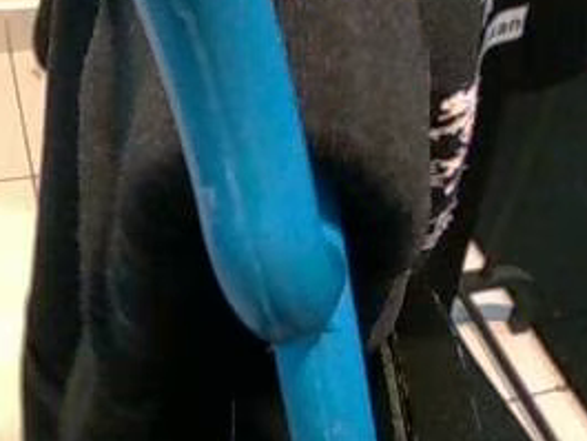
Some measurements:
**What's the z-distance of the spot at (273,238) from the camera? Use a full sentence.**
The photo places the spot at (273,238) at a depth of 0.063 m.

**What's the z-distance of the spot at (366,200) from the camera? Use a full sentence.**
The photo places the spot at (366,200) at a depth of 0.074 m.

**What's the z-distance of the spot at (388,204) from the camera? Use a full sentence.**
The photo places the spot at (388,204) at a depth of 0.075 m.

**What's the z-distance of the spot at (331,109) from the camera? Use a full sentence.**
The photo places the spot at (331,109) at a depth of 0.071 m.

